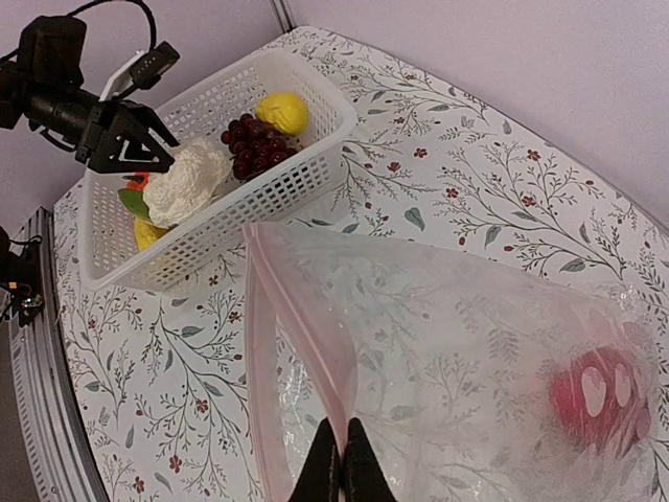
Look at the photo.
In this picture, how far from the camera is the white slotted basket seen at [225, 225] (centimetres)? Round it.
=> Approximately 37 centimetres.
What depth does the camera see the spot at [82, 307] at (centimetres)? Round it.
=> Approximately 44 centimetres.
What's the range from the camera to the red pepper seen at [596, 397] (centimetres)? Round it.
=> Approximately 23 centimetres.
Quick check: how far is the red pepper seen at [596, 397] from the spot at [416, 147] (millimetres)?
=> Approximately 350 millimetres.
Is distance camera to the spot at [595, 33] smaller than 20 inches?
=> Yes.
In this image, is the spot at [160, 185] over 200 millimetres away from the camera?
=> Yes.
